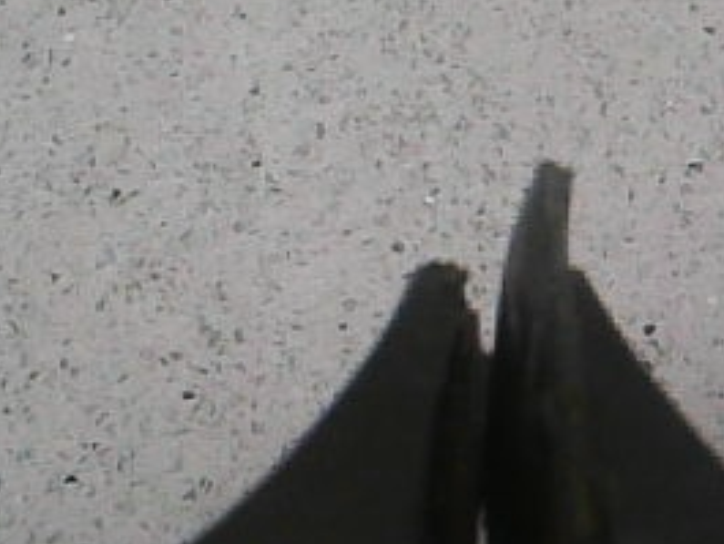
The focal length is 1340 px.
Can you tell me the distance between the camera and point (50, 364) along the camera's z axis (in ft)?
1.034

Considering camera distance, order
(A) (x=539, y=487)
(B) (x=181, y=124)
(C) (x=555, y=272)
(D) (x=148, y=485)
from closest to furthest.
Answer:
(A) (x=539, y=487) < (C) (x=555, y=272) < (D) (x=148, y=485) < (B) (x=181, y=124)

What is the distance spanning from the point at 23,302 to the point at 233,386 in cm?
5.3

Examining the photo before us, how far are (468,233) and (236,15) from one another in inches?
3.31

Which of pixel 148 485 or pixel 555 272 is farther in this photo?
pixel 148 485

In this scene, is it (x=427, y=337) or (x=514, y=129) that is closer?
(x=427, y=337)

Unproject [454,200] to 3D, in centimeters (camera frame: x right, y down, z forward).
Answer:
(2.2, -1.6, 31.8)

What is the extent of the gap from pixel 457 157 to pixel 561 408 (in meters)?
0.235

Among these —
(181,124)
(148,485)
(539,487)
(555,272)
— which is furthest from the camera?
(181,124)

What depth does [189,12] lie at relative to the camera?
0.343 m

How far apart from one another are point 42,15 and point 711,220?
6.87 inches

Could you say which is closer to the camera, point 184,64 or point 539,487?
point 539,487

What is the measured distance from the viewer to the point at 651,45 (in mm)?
326

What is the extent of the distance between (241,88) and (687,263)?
11.6 cm

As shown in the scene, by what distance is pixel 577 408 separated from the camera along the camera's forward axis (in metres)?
0.089

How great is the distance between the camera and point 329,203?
0.321m

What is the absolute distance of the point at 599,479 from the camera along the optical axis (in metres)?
0.080

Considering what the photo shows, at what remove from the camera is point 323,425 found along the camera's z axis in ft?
0.286

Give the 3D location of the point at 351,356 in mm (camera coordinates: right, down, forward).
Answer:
(-2, 18, 308)

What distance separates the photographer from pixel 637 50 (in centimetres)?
32.5

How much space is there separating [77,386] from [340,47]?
99 millimetres

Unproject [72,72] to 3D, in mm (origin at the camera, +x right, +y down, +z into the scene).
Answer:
(-71, -50, 340)

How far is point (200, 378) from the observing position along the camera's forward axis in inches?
12.23
